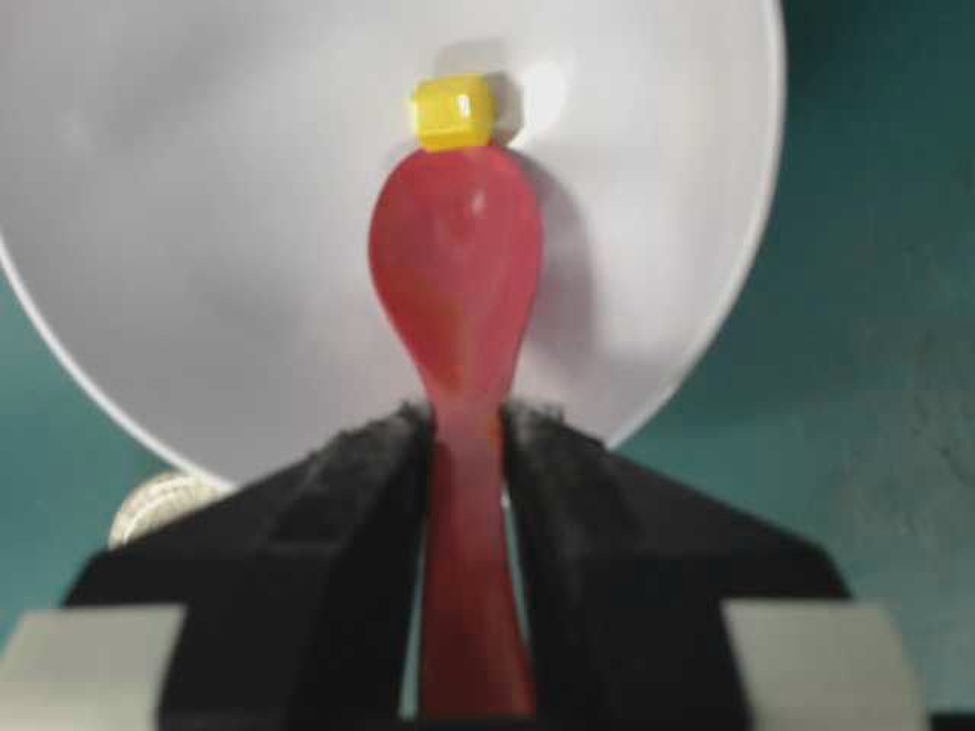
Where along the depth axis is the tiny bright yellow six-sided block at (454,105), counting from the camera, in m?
It's roughly 0.212 m from the lens.

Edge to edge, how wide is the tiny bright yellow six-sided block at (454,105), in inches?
Probably around 0.7 in.

